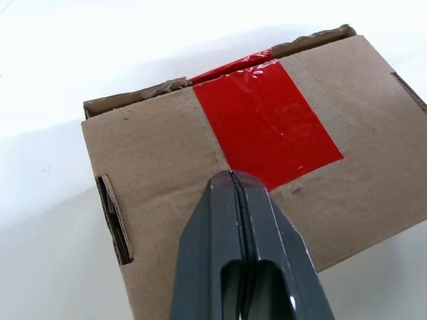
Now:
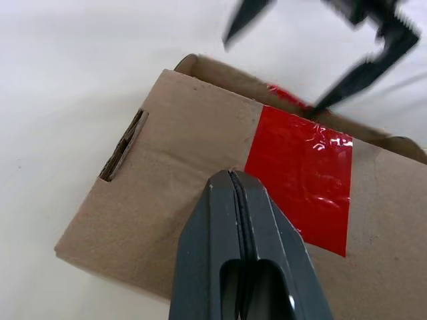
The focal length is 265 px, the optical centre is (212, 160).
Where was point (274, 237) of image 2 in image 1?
on the gripper
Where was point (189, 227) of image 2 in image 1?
on the gripper
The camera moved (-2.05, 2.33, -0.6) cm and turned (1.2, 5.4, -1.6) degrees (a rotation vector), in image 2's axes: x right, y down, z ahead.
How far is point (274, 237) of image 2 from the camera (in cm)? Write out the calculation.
Match in image 1: it moves with the camera, so can't triangulate
Depth ≈ 6.1 cm
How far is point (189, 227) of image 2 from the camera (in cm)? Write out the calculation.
Match in image 1: it moves with the camera, so can't triangulate
Depth ≈ 6.7 cm
